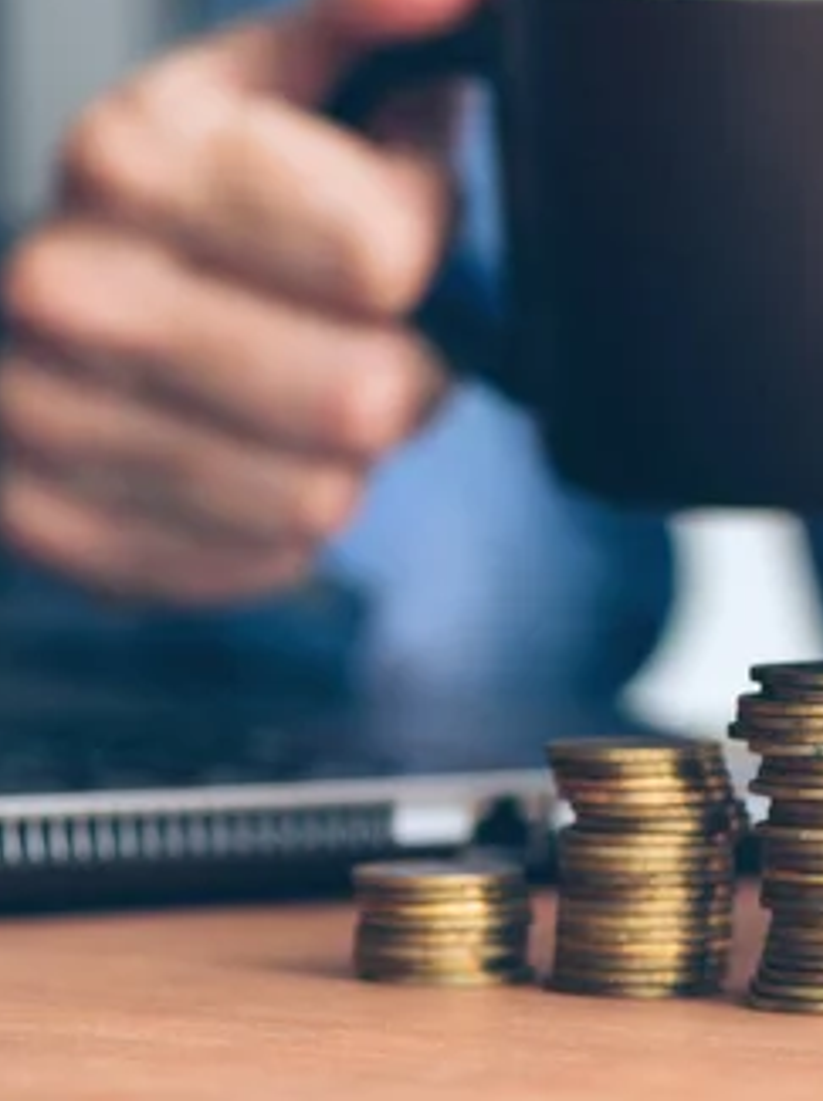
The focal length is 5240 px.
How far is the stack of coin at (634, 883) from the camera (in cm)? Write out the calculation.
Opposite edges: (645, 738), (647, 999)
Actual size ≈ 3.1 cm
Size in the image = √((647 − 645)² + (999 − 738)²) = 261 px
Depth = focal length × actual size / size in the image = 5240 × 3.1 / 261 = 62.2 cm
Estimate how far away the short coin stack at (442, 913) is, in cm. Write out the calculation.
Opposite edges: (355, 921), (531, 921)
Actual size ≈ 2.1 cm
Size in the image = 531 − 355 = 176 px
Depth = focal length × actual size / size in the image = 5240 × 2.1 / 176 = 62.5 cm
